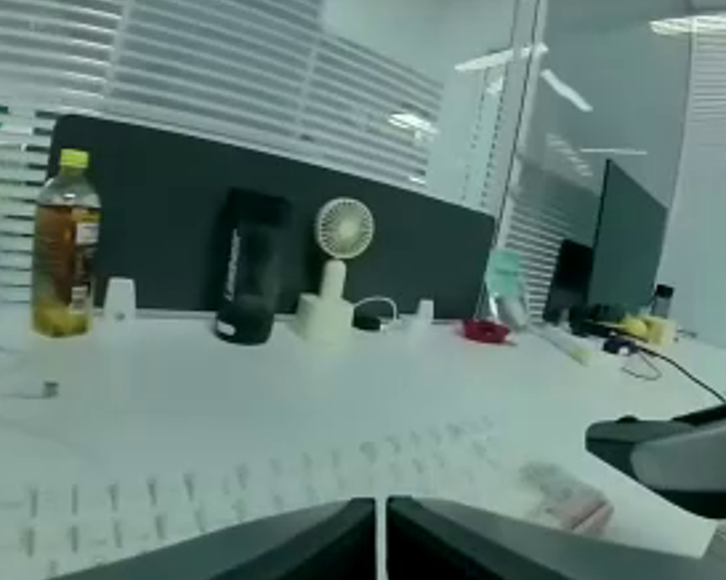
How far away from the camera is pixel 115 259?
467 mm

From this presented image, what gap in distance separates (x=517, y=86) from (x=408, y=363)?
0.729 metres

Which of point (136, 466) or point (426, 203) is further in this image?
point (426, 203)

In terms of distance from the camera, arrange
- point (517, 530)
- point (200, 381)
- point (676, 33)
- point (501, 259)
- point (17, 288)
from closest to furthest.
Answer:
1. point (517, 530)
2. point (200, 381)
3. point (17, 288)
4. point (501, 259)
5. point (676, 33)

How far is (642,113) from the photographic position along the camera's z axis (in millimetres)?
1253

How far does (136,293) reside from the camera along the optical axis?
492 mm

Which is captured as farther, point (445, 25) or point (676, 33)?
point (676, 33)

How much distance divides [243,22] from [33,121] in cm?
33.8

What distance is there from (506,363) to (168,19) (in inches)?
29.51

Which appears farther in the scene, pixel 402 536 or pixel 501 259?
pixel 501 259

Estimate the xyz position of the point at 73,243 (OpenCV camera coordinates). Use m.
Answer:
(-0.308, -0.052, 0.377)

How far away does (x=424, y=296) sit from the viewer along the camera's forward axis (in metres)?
0.772

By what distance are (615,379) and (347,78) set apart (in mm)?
736

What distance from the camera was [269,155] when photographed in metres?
0.544

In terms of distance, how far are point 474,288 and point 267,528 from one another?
809mm

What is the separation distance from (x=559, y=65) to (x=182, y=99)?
930 millimetres

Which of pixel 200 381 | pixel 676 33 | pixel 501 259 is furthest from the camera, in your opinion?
pixel 676 33

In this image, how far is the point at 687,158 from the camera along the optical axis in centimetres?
153.4

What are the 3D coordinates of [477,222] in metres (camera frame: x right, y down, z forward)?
(0.234, -0.141, 0.802)

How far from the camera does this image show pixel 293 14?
1.949 ft

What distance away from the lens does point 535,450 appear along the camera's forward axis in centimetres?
35.6

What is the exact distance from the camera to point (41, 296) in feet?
1.221

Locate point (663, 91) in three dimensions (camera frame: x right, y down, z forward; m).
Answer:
(1.247, -0.847, 1.352)
